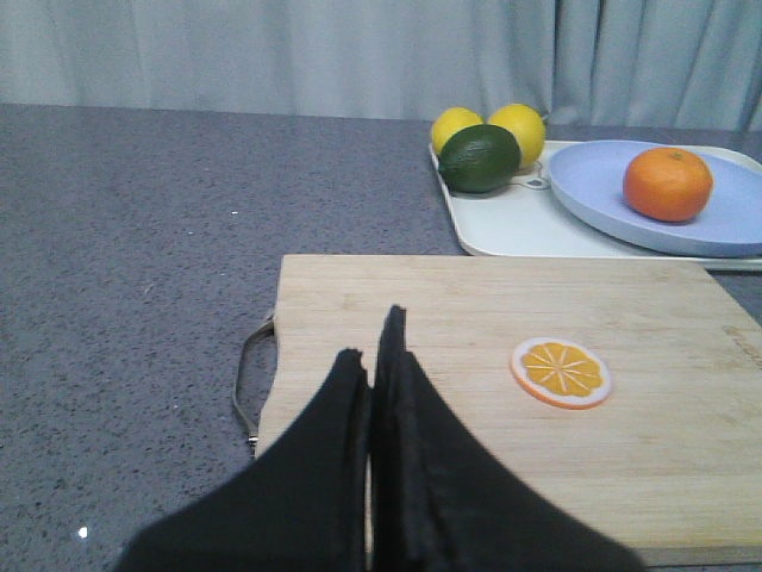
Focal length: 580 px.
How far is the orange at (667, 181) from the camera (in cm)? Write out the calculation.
Real span ≈ 6.8 cm
Endpoints: (658, 220), (676, 148)
Span in pixels = √((676 − 658)² + (220 − 148)²) = 74 px
Depth = focal length × real span / span in pixels = 580 × 6.8 / 74 = 53.3 cm
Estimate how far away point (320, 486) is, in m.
0.069
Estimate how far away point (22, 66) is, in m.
0.702
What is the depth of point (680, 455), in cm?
30.2
